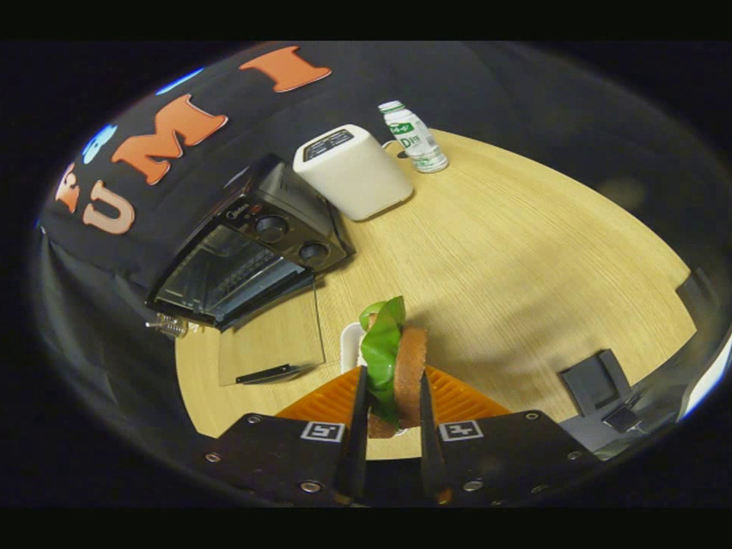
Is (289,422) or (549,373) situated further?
(549,373)

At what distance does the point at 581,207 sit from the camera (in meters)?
0.20

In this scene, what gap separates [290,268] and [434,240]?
8.81 inches

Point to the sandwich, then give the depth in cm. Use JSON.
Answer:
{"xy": [394, 366], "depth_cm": 12.4}

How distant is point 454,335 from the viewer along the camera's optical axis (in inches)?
9.29

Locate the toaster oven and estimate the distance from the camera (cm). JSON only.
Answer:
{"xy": [245, 255], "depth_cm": 46.2}

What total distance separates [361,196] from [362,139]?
9.8 cm

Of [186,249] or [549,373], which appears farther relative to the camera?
[186,249]

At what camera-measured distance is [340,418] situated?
0.275 ft

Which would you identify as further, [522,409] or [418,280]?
[418,280]

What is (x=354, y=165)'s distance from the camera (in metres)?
0.30

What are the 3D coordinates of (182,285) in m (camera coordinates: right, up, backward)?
(-0.365, -0.020, -0.397)

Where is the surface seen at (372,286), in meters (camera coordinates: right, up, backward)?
(0.008, -0.017, -0.317)

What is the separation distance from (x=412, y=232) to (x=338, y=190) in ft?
0.40

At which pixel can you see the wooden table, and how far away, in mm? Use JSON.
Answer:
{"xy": [524, 274], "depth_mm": 219}

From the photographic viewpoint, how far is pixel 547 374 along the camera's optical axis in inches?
6.65

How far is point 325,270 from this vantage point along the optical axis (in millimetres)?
377

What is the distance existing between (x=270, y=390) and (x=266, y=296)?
0.597 ft

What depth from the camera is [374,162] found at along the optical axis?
0.981 feet

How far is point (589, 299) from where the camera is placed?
0.556ft
